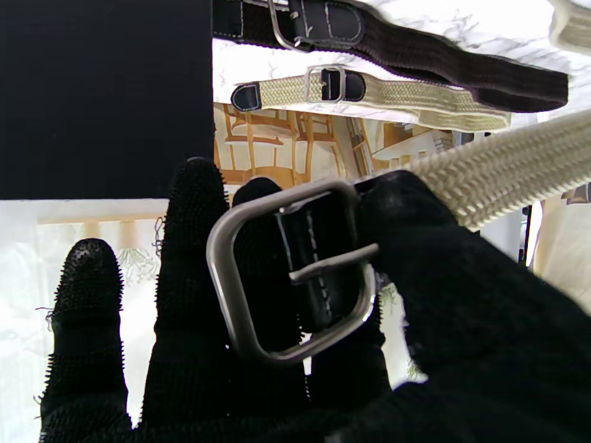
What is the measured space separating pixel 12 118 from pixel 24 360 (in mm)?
514

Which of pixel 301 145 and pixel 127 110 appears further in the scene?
pixel 301 145

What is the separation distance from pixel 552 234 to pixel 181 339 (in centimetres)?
263.1

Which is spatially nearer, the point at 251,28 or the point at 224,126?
the point at 251,28

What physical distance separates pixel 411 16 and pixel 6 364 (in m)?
0.663

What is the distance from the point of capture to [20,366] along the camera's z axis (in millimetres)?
457

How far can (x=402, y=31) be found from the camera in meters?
0.301

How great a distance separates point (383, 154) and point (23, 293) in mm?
1018

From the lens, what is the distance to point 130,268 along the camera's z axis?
0.559 m

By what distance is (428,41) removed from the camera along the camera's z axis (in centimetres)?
31.7

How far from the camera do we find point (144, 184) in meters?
0.148

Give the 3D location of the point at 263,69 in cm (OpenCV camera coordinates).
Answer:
(-3.7, -17.3, 38.4)

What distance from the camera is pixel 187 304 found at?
3.43 inches

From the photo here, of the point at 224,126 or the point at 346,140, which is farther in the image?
the point at 346,140

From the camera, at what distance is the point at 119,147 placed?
143 mm

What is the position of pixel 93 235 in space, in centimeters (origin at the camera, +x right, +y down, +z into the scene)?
(-33.7, 2.4, 52.7)

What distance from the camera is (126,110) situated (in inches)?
5.62

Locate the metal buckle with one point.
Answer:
[293, 270]
